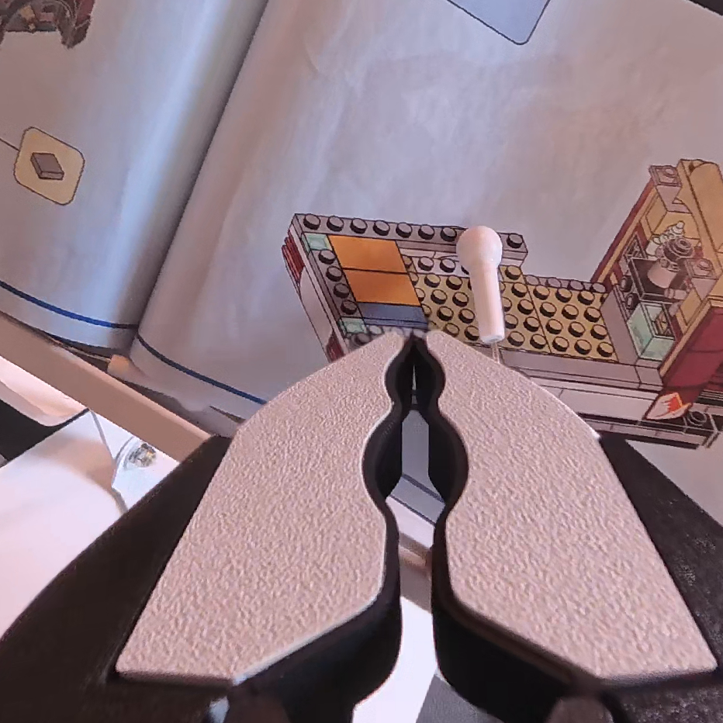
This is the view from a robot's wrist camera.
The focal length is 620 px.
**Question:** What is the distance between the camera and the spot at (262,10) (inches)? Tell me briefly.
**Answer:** From the lens, the spot at (262,10) is about 5.6 inches away.

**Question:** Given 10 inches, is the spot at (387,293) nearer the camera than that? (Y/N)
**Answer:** Y

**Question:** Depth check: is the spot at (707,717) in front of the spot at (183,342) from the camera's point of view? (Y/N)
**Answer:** Y

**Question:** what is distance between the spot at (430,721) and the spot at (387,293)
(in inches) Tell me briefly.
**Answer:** The spot at (387,293) lies at a distance from the spot at (430,721) of about 9.1 inches.

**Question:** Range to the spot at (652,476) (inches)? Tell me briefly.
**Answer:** The range from the camera to the spot at (652,476) is 3.3 inches.

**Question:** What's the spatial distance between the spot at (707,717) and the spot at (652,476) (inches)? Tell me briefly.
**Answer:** As the crow flies, the spot at (707,717) to the spot at (652,476) is 1.4 inches.

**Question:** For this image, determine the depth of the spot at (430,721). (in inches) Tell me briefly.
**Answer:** The estimated depth of the spot at (430,721) from the camera is 11.0 inches.

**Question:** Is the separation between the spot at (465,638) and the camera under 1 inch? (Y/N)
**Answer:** N

